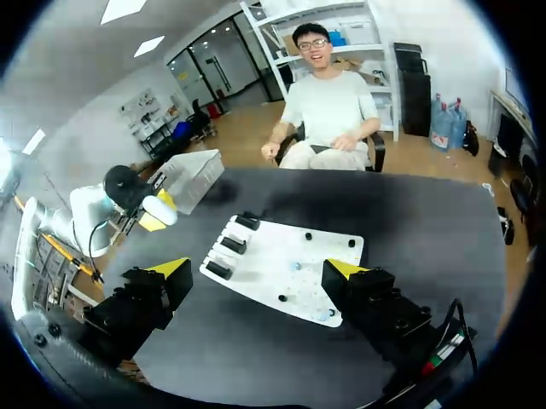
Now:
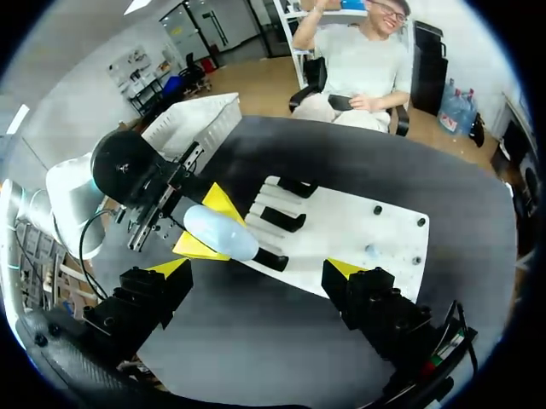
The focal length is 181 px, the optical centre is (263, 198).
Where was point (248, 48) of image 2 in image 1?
[250, 92]
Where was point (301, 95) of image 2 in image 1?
[284, 144]
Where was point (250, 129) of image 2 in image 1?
[228, 179]
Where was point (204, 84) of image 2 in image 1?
[210, 131]
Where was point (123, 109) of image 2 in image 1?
[134, 151]
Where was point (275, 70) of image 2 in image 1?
[275, 114]
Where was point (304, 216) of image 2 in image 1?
[245, 242]
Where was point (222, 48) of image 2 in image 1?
[226, 93]
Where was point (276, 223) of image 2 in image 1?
[231, 248]
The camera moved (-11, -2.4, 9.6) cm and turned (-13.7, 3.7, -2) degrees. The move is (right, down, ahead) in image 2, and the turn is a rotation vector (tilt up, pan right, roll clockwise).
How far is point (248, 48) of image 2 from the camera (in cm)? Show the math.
In image 1: (250, 92)
Lens distortion: too large to triangulate
Depth by eye ~ 310.7 cm
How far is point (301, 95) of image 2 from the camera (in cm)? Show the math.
In image 1: (284, 144)
Lens distortion: too large to triangulate
Depth by eye ~ 78.6 cm
